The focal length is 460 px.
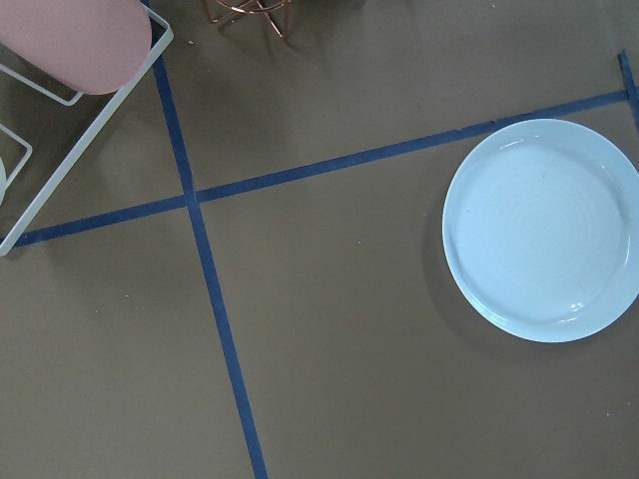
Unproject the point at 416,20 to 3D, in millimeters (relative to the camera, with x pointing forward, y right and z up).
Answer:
(403, 84, 193)

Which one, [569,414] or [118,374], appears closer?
[118,374]

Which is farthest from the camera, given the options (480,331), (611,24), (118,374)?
(611,24)

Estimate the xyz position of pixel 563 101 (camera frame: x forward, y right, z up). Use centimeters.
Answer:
(41.2, 21.7, 12.6)

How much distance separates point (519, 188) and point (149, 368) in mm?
342

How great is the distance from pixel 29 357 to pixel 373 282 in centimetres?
27.8

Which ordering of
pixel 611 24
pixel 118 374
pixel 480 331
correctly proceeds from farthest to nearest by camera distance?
1. pixel 611 24
2. pixel 480 331
3. pixel 118 374

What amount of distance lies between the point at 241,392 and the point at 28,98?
0.291 m

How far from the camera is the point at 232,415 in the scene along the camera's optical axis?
0.371m

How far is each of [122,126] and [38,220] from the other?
3.91 inches

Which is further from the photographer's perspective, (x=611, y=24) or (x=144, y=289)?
(x=611, y=24)

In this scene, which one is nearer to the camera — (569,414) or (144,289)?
(144,289)

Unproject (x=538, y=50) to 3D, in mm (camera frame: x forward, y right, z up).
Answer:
(412, 194, 171)

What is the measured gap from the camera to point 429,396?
0.386 m

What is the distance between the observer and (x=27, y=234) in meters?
0.365

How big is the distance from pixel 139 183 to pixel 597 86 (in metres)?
0.408

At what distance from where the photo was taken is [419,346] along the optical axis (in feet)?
1.271

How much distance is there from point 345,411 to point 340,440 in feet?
0.077

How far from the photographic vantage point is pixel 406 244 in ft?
1.285

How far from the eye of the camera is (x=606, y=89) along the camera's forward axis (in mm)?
417

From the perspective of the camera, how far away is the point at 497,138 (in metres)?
0.391

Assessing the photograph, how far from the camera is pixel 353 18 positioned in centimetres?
39.8

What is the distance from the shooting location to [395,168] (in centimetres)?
39.4
